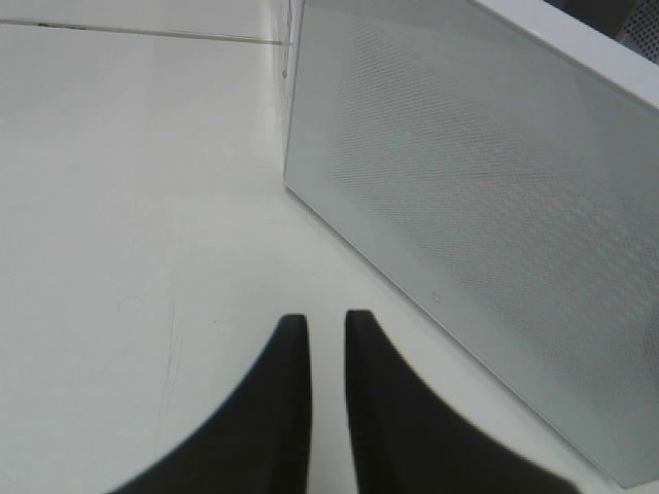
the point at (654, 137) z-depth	0.22 m
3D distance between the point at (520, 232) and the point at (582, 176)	0.06 m
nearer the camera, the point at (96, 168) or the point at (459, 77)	the point at (459, 77)
